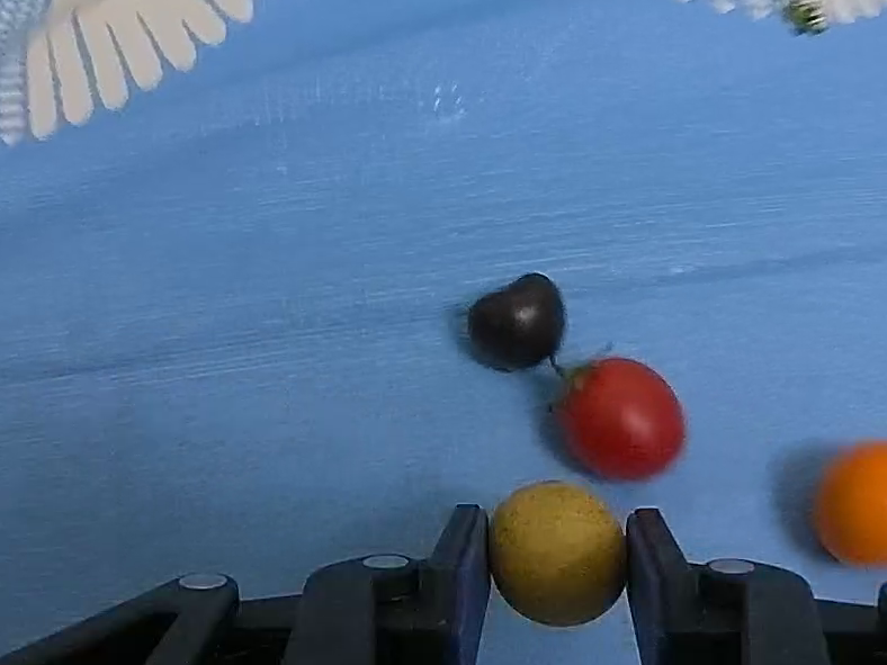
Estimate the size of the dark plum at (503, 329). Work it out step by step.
Physical size ≈ 2.8 cm
Edges: (465, 343), (565, 308)
Apparent size = sqrt((565 - 465)^2 + (343 - 308)^2) = 106 px
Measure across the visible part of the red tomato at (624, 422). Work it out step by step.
Physical size ≈ 3.3 cm
Edges: (567, 390), (682, 455)
Apparent size = sqrt((682 - 567)^2 + (455 - 390)^2) = 132 px
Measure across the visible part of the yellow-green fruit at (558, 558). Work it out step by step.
Physical size ≈ 2.5 cm
Edges: (558, 481), (558, 627)
Apparent size = 627 - 481 = 146 px
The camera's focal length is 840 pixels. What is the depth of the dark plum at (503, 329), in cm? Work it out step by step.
Depth = focal length * physical size / apparent size = 840 * 2.8 / 106 = 22.2 cm
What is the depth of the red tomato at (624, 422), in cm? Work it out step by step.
Depth = focal length * physical size / apparent size = 840 * 3.3 / 132 = 21.0 cm
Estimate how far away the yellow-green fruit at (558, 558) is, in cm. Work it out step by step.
Depth = focal length * physical size / apparent size = 840 * 2.5 / 146 = 14.4 cm
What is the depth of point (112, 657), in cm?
7.8
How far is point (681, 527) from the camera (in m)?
0.21
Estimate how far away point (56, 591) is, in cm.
18.6
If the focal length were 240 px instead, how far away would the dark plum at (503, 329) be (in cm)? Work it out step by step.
Depth = focal length * physical size / apparent size = 240 * 2.8 / 106 = 6.3 cm
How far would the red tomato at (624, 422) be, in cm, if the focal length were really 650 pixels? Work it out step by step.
Depth = focal length * physical size / apparent size = 650 * 3.3 / 132 = 16.2 cm
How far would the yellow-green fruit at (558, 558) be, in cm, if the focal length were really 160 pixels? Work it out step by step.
Depth = focal length * physical size / apparent size = 160 * 2.5 / 146 = 2.7 cm
